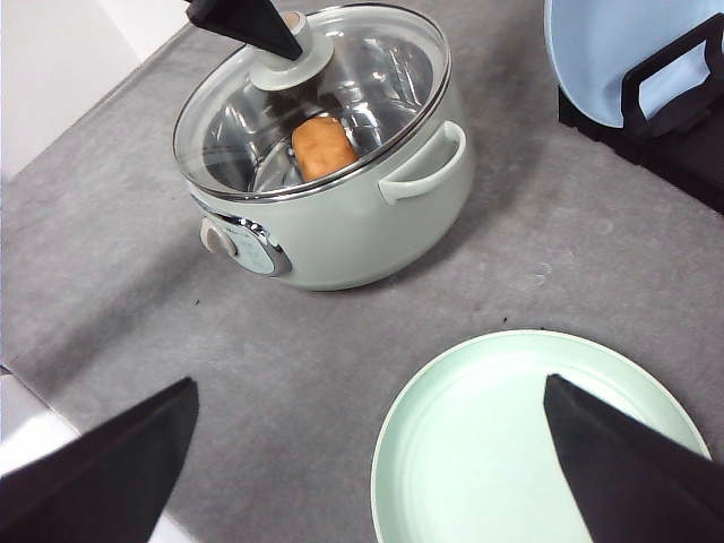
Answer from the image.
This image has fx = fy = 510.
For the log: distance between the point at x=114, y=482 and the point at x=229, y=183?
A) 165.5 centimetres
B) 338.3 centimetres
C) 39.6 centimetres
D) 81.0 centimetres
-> C) 39.6 centimetres
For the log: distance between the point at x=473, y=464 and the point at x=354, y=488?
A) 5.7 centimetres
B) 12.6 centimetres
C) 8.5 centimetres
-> C) 8.5 centimetres
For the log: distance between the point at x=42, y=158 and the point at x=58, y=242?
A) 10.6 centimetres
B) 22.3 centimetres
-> B) 22.3 centimetres
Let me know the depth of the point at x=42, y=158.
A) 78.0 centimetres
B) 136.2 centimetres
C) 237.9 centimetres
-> A) 78.0 centimetres
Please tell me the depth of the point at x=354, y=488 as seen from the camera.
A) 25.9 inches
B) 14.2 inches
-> B) 14.2 inches
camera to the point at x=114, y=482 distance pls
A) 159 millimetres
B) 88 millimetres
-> B) 88 millimetres
